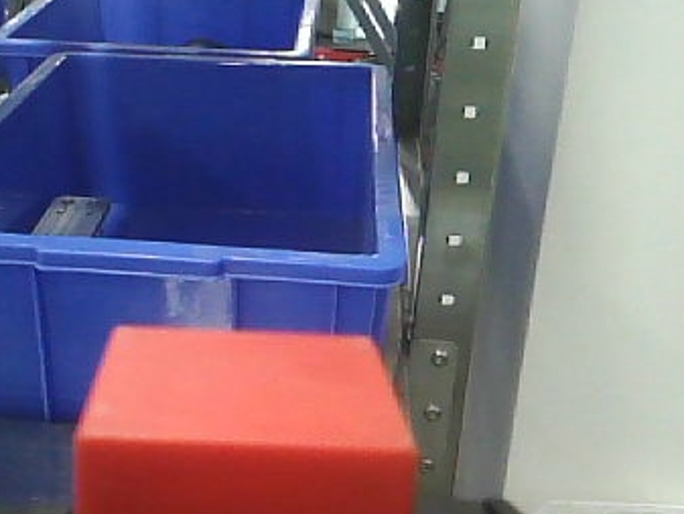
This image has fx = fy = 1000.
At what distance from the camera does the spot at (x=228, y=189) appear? The camera sees the spot at (x=228, y=189) at a depth of 41.7 inches.
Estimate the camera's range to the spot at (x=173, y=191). In camera coordinates, the spot at (x=173, y=191) has a depth of 41.9 inches.
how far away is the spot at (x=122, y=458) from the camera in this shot In camera coordinates, the spot at (x=122, y=458) has a depth of 3.5 inches.
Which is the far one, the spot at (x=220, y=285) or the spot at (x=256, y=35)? Of the spot at (x=220, y=285) and the spot at (x=256, y=35), the more remote from the camera is the spot at (x=256, y=35).
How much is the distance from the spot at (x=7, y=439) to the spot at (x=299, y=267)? The spot at (x=299, y=267) lies at a distance from the spot at (x=7, y=439) of about 8.9 inches.
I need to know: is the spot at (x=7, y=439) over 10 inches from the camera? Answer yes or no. Yes.
